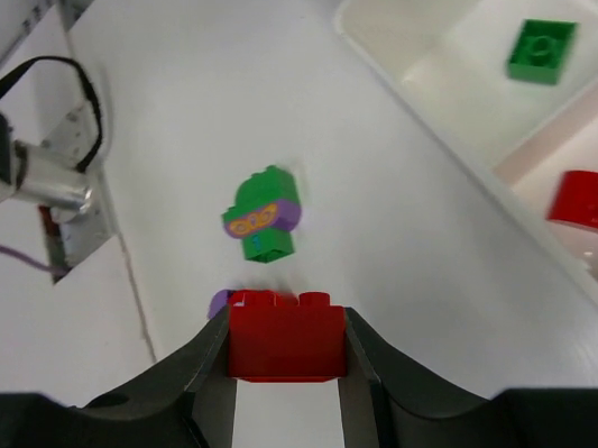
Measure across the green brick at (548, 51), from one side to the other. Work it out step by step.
Real size ~ 3.4 cm
Edge pixels: (518, 41), (566, 58)
Apparent size = sqrt((566 - 518)**2 + (58 - 41)**2) = 51 px
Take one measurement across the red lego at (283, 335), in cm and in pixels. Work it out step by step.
Real size ~ 3.1 cm
Edge pixels: (229, 335), (343, 335)
Apparent size = 343 - 229 = 114 px
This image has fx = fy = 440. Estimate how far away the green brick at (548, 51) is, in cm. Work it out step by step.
Depth = focal length * real size / apparent size = 440 * 3.4 / 51 = 29.3 cm
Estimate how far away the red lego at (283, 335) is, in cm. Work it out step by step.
Depth = focal length * real size / apparent size = 440 * 3.1 / 114 = 12.0 cm
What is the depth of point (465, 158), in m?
0.227
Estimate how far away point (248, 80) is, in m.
0.438
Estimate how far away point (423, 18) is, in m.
0.313
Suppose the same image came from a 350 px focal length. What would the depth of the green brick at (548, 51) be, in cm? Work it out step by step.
Depth = focal length * real size / apparent size = 350 * 3.4 / 51 = 23.3 cm
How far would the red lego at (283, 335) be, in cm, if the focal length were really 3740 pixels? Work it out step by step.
Depth = focal length * real size / apparent size = 3740 * 3.1 / 114 = 101.7 cm
